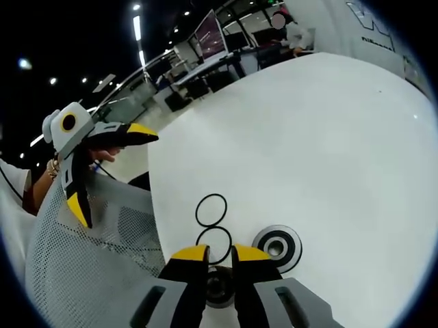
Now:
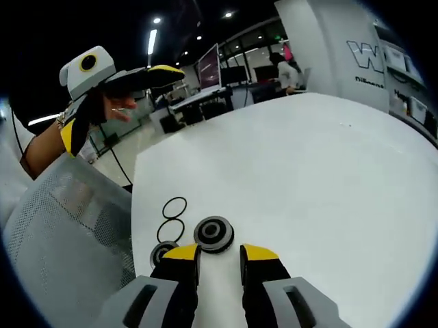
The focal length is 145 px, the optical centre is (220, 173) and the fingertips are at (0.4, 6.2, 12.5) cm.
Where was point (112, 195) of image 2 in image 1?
[128, 199]
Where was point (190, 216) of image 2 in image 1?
[236, 221]
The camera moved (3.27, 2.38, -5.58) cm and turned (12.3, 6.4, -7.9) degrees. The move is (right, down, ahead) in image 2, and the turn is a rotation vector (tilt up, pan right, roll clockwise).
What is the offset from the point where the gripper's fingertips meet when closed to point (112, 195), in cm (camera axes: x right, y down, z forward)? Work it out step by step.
In image 1: (128, 199)
Lens distortion: too large to triangulate
Depth by eye ≈ 24.8 cm
Right of the camera ≈ -23.5 cm
Down from the camera ≈ 4.6 cm
Offset = (right, down, depth) − fingertips = (-23.5, 4.6, 24.8) − (0.4, 6.2, 12.5) = (-23.9, -1.6, 12.3) cm
If I closed now, would that point be between the fingertips? no
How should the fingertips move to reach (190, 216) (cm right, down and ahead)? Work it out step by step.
In image 1: (236, 221)
Lens distortion: small
Corrected for the turn = (236, 221) rotated by (-12.3, -6.4, 7.9) degrees = (211, 259)
Parallax in y = 259 − 216 = 43 px
Pixels from centre = 259 − 173 = 86 px
Depth = (focal length × move down − pixels from centre × move ahead) ÷ parallax = (145 × 2.38 − 86 × (-5.58)) ÷ 43 = (345.1 − (-479.88)) ÷ 43 = 824.98 ÷ 43 = 19.2 cm
Right of the camera ≈ -4.2 cm
Down from the camera ≈ 5.9 cm
Offset = (right, down, depth) − fingertips = (-4.2, 5.9, 19.2) − (0.4, 6.2, 12.5) = (-4.6, -0.3, 6.7) cm
If I closed now, would that point be between the fingertips? no
